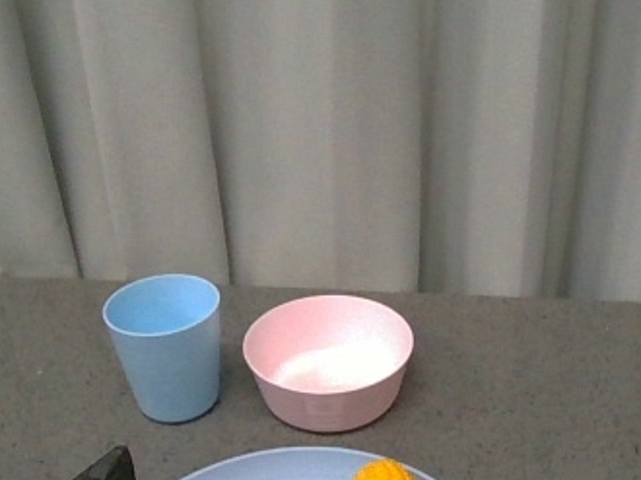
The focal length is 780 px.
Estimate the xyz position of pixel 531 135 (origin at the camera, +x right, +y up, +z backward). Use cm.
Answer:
(16.8, 8.3, -61.1)

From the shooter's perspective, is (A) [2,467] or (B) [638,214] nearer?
(A) [2,467]

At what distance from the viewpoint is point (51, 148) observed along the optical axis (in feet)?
2.279

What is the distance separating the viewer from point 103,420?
0.550 metres

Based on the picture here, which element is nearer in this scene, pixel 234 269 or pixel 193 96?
pixel 193 96

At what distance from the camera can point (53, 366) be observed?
0.614 metres

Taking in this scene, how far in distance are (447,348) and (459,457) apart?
12.8cm

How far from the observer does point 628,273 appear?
664 mm

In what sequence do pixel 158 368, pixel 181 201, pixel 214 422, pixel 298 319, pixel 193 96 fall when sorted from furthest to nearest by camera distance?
pixel 181 201 → pixel 193 96 → pixel 298 319 → pixel 214 422 → pixel 158 368

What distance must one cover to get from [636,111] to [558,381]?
225mm

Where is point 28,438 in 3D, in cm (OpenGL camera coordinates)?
(-20.1, -13.7, -53.9)

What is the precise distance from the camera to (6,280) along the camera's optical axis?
740 mm

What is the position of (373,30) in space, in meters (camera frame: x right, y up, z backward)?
(0.041, 0.156, -0.589)

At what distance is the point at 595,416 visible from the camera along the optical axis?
1.711ft

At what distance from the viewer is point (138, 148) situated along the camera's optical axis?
0.649 metres

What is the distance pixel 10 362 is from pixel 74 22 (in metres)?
0.271

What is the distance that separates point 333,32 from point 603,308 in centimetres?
32.4

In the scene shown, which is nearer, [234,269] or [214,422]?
[214,422]

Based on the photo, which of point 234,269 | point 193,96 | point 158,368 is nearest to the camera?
point 158,368

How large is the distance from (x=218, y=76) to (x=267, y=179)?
9.2 cm

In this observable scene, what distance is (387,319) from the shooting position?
573 mm

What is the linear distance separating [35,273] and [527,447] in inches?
19.02

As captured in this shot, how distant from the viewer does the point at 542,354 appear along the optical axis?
59.4 centimetres
